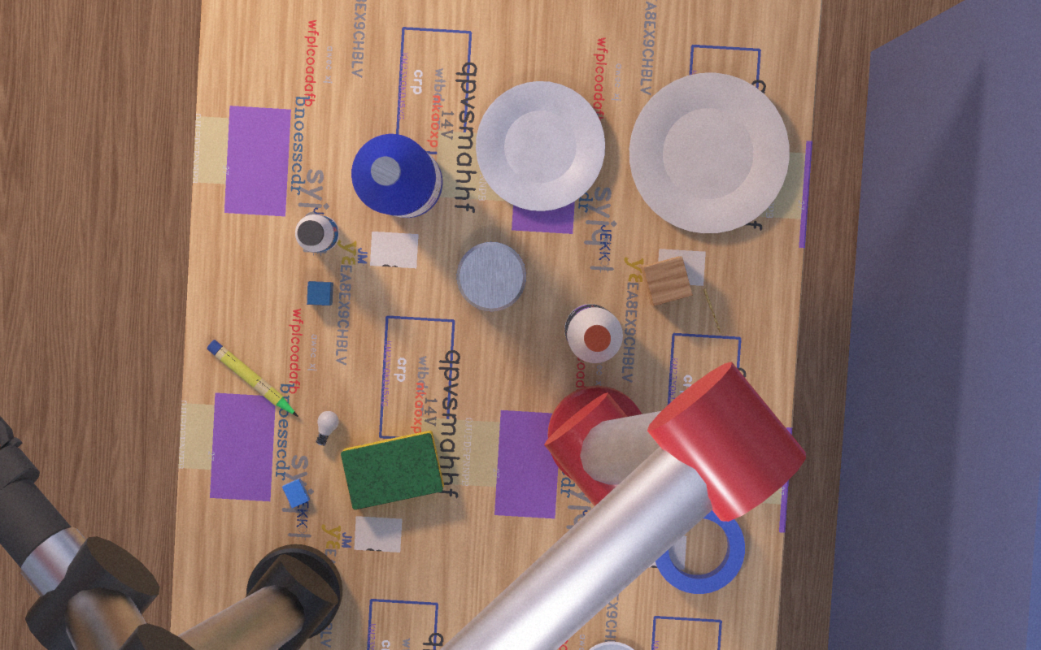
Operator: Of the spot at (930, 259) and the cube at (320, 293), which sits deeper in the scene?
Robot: the spot at (930, 259)
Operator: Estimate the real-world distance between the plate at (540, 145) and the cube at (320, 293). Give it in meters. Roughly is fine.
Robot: 0.3 m
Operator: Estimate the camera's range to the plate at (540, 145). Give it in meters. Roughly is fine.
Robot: 1.9 m
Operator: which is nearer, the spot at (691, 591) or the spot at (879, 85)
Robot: the spot at (691, 591)
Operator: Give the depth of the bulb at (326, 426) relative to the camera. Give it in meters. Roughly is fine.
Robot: 1.9 m
